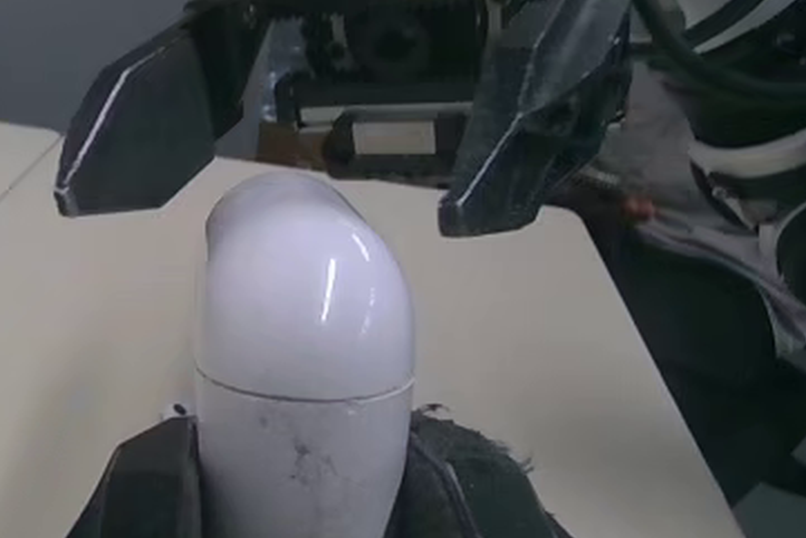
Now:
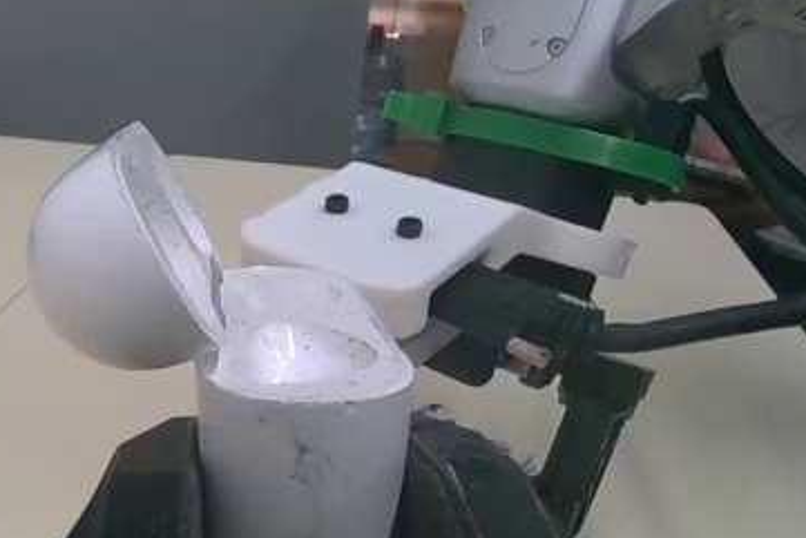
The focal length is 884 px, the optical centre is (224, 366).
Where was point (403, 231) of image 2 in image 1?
moved
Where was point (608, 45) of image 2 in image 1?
moved
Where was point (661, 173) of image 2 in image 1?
moved
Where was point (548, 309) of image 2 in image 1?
moved
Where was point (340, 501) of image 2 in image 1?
moved
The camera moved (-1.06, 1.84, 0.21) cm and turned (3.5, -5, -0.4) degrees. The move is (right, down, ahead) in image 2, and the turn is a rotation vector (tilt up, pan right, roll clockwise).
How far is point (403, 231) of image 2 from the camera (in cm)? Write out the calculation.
In image 1: it moved, so can't triangulate
Depth by eye ≈ 18.0 cm
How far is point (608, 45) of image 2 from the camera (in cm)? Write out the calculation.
In image 1: it moved, so can't triangulate
Depth by eye ≈ 19.4 cm
